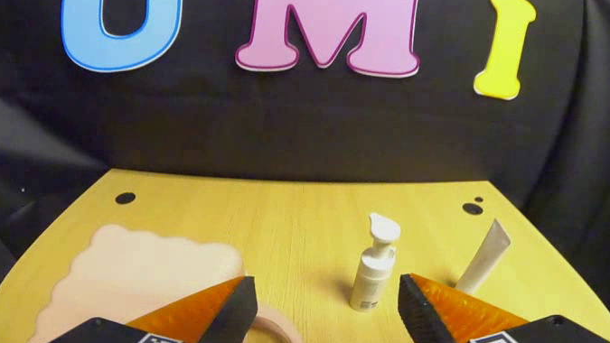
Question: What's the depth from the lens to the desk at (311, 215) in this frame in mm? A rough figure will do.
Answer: 642

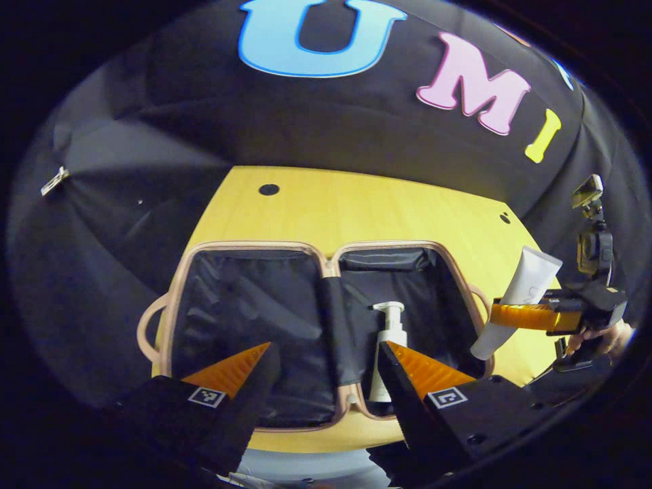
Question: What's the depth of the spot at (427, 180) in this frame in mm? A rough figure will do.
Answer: 646

